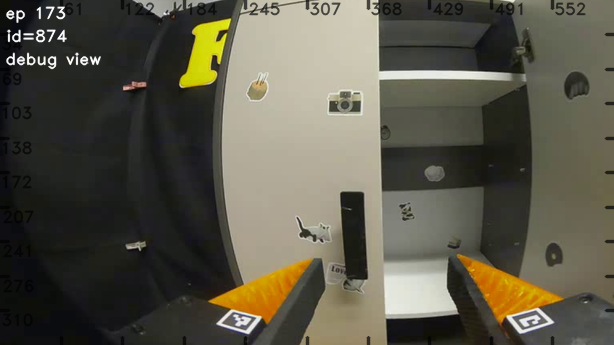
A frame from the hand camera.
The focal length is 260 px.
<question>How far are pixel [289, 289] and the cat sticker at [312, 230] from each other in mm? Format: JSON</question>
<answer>{"answer_mm": 260}</answer>
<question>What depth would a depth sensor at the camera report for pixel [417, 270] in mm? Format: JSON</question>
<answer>{"answer_mm": 553}</answer>
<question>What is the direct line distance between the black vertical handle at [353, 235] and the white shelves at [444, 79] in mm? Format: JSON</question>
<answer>{"answer_mm": 297}</answer>
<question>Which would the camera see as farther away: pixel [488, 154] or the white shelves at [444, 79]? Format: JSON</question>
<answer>{"answer": "pixel [488, 154]"}</answer>
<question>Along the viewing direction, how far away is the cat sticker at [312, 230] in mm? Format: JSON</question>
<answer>{"answer_mm": 380}</answer>
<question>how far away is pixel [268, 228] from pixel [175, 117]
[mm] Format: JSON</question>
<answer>{"answer_mm": 742}</answer>
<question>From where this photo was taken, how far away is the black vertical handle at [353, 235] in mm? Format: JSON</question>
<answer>{"answer_mm": 323}</answer>
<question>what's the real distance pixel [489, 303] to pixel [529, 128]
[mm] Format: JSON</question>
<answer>{"answer_mm": 373}</answer>
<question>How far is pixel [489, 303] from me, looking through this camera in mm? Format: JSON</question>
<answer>{"answer_mm": 76}</answer>
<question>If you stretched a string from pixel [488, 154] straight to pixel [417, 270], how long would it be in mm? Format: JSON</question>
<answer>{"answer_mm": 373}</answer>
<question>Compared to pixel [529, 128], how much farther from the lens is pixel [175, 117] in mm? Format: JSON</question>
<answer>{"answer_mm": 607}</answer>
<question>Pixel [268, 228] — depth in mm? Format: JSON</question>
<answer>{"answer_mm": 404}</answer>
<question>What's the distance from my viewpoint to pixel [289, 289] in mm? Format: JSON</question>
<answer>{"answer_mm": 123}</answer>
